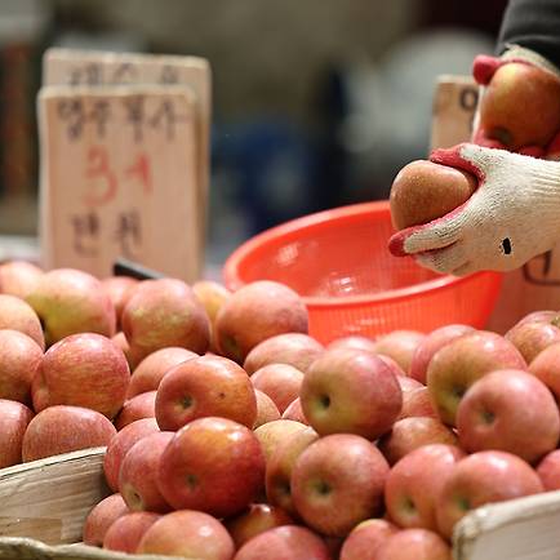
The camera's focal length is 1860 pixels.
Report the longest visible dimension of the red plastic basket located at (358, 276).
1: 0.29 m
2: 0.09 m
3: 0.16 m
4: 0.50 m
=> 1
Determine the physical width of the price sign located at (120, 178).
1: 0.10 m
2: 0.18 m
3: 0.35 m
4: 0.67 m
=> 2
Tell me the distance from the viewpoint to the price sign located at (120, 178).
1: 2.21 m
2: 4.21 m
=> 1
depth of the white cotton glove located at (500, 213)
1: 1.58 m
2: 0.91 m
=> 1
